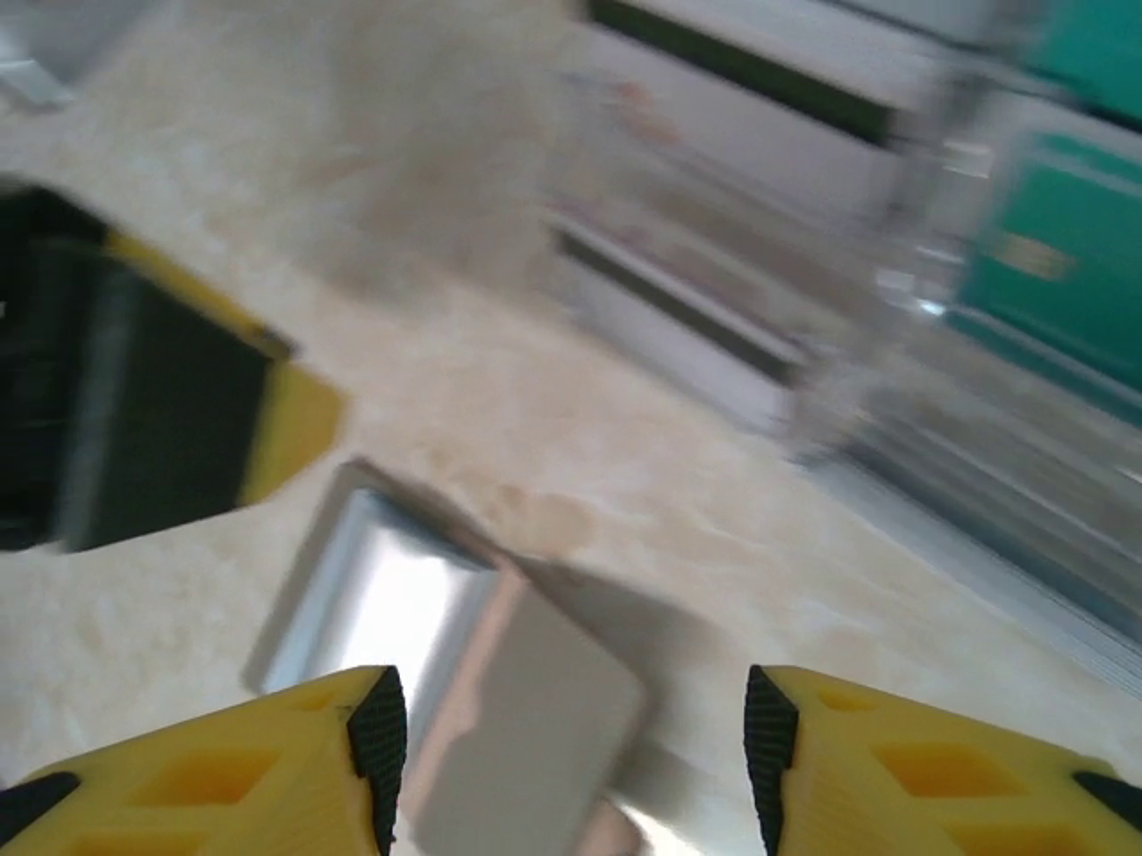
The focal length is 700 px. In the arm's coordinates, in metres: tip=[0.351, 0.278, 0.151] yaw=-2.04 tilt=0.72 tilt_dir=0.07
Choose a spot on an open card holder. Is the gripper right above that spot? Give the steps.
Open card holder: at (448, 662)
Going straight down, the gripper lands at: (758, 608)
Gap right in the picture ≈ -0.114 m
Gap up in the picture ≈ -0.023 m
Picture right, in the arm's axes = (cos(yaw), sin(yaw)) = (cos(-2.04), sin(-2.04)) = (-0.452, -0.892)
Picture up, in the arm's axes = (-sin(yaw), cos(yaw)) = (0.892, -0.452)
Move = gap right × picture right + gap up × picture up = -0.114 × (-0.452, -0.892) + (-0.023) × (0.892, -0.452) = (0.031, 0.112) m
New position = tip + move = (0.351, 0.278) + (0.031, 0.112) = (0.382, 0.390) m
Distance to move = √(0.031² + 0.112²) = 0.116 m
Lined up (within 0.02 m)? 0.116 ≥ 0.02, so no
